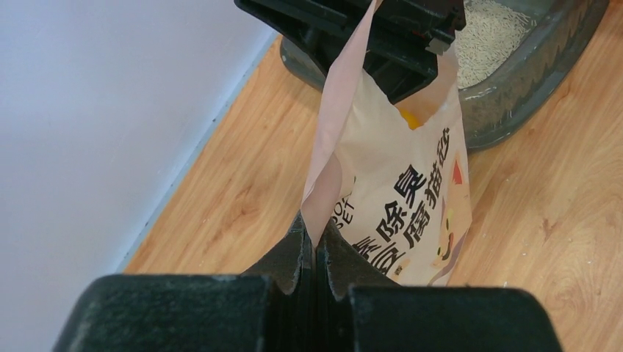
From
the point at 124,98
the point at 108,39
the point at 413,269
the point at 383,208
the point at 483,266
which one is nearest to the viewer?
the point at 383,208

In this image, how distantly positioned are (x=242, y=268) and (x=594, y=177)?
43.6 cm

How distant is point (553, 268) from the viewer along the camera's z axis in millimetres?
314

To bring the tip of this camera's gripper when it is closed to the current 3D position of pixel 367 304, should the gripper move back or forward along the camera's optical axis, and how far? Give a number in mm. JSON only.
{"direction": "back", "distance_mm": 116}

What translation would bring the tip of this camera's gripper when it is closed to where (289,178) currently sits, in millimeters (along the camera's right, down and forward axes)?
(-39, -18, 323)

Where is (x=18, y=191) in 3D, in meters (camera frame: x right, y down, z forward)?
(-0.397, 0.017, 0.418)

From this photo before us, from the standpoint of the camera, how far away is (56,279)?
50.2 cm

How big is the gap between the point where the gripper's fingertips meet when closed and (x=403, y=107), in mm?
84

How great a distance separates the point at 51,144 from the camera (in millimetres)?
422

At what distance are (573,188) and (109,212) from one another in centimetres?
64.5

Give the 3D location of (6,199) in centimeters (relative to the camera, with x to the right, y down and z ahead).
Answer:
(-40.6, 2.6, 41.1)

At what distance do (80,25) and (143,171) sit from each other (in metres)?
0.23

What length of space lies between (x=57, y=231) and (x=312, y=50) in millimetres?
523

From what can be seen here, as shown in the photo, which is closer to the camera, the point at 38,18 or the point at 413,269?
the point at 413,269

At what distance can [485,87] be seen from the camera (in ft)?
0.90

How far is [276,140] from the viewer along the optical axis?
505 millimetres

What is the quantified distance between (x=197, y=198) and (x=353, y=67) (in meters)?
0.47

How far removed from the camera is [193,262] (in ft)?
1.62

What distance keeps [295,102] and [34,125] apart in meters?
0.35

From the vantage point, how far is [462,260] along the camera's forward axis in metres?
0.35

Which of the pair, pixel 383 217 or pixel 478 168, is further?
pixel 478 168

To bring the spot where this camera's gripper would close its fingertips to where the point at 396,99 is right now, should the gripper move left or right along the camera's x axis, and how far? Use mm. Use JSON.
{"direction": "right", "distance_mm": 45}

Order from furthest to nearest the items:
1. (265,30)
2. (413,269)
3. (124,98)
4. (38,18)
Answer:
(265,30)
(124,98)
(38,18)
(413,269)

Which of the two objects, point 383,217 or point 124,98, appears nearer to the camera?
point 383,217

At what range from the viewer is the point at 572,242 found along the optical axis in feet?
1.03

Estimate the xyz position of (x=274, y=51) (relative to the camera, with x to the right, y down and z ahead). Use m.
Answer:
(-0.077, -0.231, 0.572)

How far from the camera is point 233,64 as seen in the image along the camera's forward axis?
1.918ft
